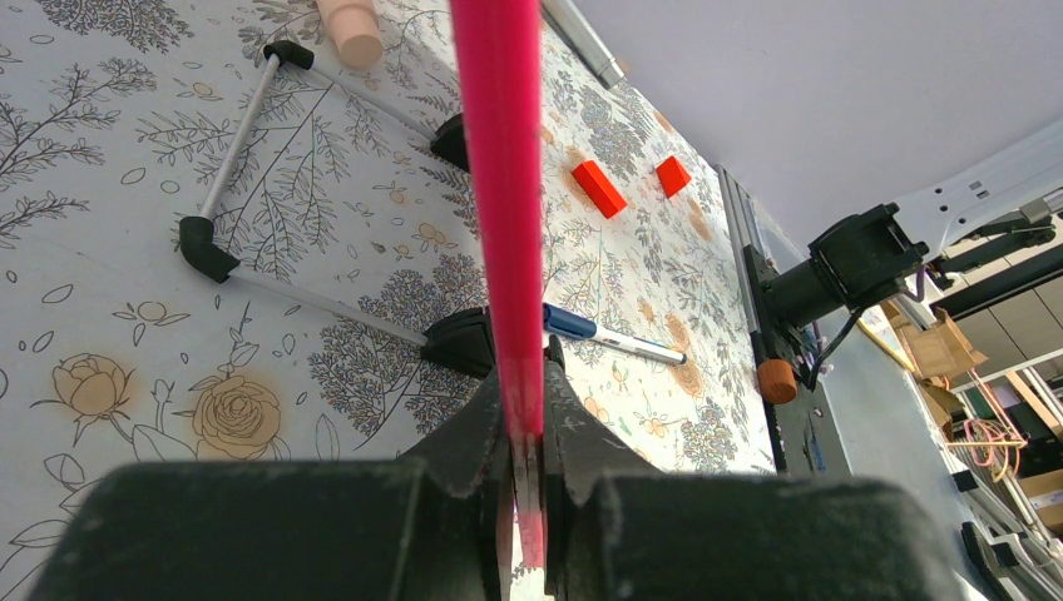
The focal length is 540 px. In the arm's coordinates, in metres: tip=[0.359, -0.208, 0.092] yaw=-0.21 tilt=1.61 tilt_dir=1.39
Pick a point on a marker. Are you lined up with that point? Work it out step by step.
Marker: pixel (563, 322)
Where the gripper would land if lowered vertically: (382, 479)
Error right in the image ≈ 0.085 m
Error up in the image ≈ 0.117 m
Image right, in the arm's axes = (cos(yaw), sin(yaw)) = (cos(-0.21), sin(-0.21)) = (0.978, -0.208)
Image up, in the arm's axes = (-sin(yaw), cos(yaw)) = (0.208, 0.978)
Move = error right × image right + error up × image up = 0.085 × (0.978, -0.208) + 0.117 × (0.208, 0.978) = (0.107, 0.097) m
Target = tip + move = (0.359, -0.208) + (0.107, 0.097) = (0.466, -0.111) m
Distance to move = √(0.107² + 0.097²) = 0.144 m
Lined up (within 0.02 m)? 0.144 ≥ 0.02, so no
